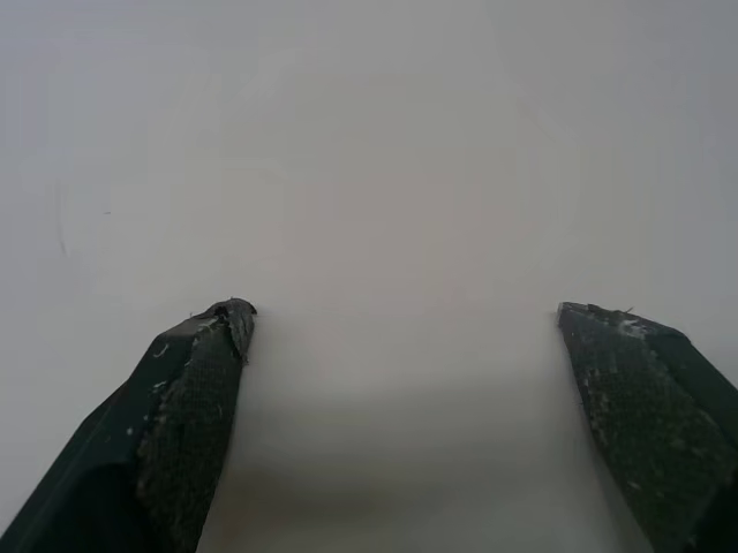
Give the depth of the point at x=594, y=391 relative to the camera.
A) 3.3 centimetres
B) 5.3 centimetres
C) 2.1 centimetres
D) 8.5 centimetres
D) 8.5 centimetres
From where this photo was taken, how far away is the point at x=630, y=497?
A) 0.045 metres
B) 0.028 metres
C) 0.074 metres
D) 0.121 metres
C) 0.074 metres
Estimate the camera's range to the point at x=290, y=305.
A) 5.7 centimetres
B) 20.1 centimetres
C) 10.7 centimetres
C) 10.7 centimetres
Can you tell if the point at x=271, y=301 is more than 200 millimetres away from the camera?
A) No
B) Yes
A) No
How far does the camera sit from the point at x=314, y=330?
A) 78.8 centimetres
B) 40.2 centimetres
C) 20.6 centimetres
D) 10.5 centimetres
D) 10.5 centimetres
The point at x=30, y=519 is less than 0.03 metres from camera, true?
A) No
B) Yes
A) No
